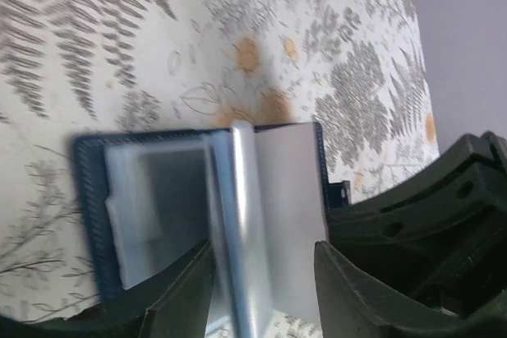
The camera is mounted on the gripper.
| fingertip-to-dark blue cover at (x=88, y=147) distance (centimetres) | 8.1 |
